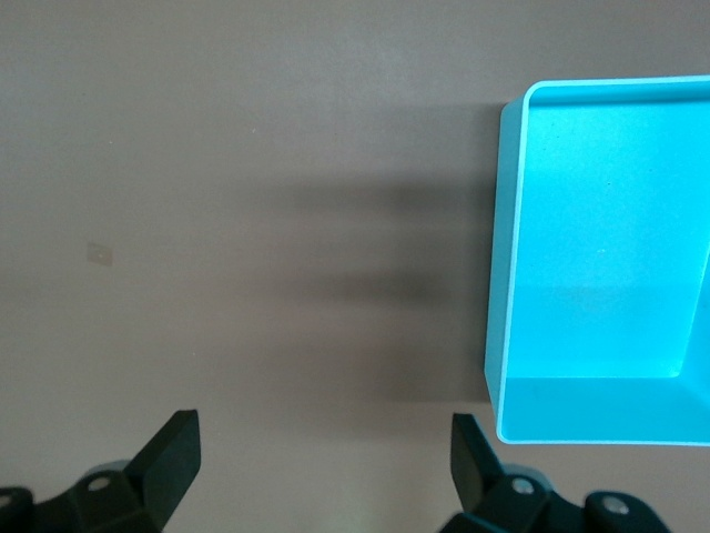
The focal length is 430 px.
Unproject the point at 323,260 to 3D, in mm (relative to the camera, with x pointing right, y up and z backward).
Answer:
(-37, 9, -468)

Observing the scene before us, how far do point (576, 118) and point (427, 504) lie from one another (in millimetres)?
494

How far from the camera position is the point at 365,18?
0.395 m

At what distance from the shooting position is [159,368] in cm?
52.1

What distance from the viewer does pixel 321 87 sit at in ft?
1.362

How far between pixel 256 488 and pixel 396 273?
1.155ft

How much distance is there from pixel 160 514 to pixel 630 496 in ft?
0.399

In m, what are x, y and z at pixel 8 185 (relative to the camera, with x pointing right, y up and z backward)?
(-0.381, 0.090, -0.463)

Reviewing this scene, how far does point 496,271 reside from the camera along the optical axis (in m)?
0.429

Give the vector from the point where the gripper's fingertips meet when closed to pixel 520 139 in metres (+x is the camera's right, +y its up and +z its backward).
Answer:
(0.136, 0.159, -0.165)

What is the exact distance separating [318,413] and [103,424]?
284 mm

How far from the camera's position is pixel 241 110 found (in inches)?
16.77

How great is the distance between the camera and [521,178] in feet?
1.109

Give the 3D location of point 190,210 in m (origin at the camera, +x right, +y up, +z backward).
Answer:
(-0.180, 0.062, -0.460)

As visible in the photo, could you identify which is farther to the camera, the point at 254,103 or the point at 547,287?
the point at 547,287

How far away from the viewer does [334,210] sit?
451mm

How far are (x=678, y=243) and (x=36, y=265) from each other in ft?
2.308

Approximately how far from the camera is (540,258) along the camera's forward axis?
0.452 m

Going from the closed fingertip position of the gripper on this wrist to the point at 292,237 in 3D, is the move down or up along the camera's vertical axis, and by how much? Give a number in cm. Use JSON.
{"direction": "up", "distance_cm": 9.3}

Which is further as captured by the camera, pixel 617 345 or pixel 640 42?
pixel 617 345

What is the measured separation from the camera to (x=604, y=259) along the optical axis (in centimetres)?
44.7

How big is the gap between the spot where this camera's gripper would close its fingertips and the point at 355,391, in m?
0.362

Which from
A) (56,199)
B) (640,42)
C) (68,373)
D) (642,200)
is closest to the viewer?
(640,42)

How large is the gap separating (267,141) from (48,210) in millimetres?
261

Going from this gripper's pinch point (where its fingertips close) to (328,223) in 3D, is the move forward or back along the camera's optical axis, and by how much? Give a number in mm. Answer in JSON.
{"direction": "forward", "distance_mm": 291}

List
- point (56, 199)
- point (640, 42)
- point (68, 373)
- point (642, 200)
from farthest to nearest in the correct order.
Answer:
1. point (68, 373)
2. point (56, 199)
3. point (642, 200)
4. point (640, 42)

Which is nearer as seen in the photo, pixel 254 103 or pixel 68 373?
pixel 254 103
